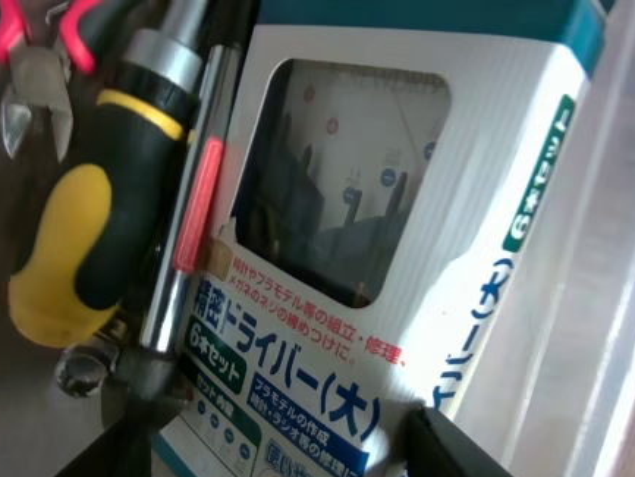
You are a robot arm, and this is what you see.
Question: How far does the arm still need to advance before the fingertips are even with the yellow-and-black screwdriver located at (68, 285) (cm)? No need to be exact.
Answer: 3

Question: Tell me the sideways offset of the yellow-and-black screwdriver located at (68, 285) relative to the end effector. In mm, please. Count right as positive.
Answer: -52

